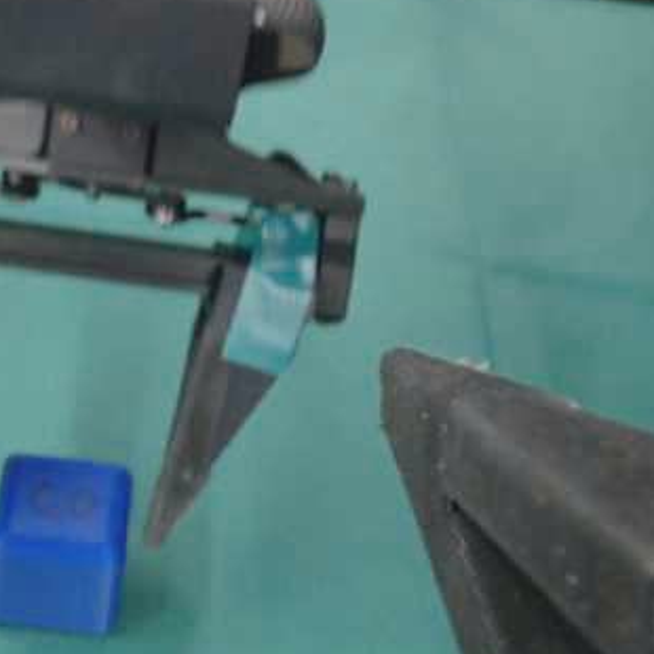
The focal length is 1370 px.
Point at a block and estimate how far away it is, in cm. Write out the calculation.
Position in the image: (60, 545)
Opposite edges: (50, 630), (64, 457)
Size in pixels = sqrt((64 - 50)**2 + (630 - 457)**2) = 174 px
Physical size ~ 5.4 cm
Distance from the camera = focal length * physical size / size in pixels = 1370 * 5.4 / 174 = 42.5 cm
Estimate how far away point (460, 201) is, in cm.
60.8
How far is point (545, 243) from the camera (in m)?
0.595
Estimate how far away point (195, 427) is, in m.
0.342
